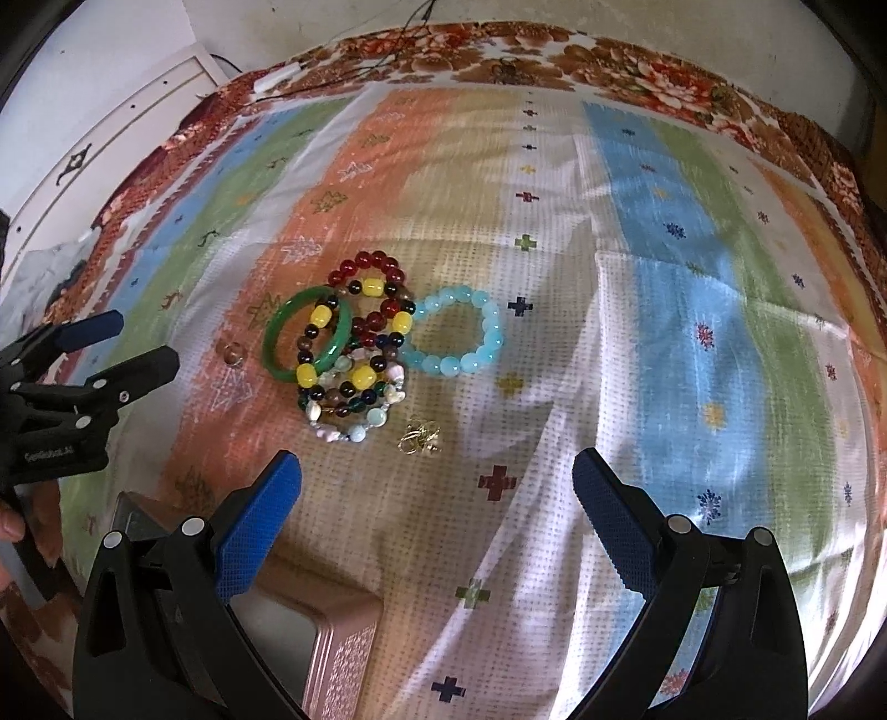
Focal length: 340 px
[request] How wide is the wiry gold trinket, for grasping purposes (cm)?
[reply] around 2.1 centimeters
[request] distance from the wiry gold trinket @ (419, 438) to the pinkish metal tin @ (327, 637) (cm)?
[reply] around 11.7 centimeters
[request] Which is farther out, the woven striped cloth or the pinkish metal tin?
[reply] the woven striped cloth
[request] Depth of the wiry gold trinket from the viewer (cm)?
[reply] around 18.4 centimeters
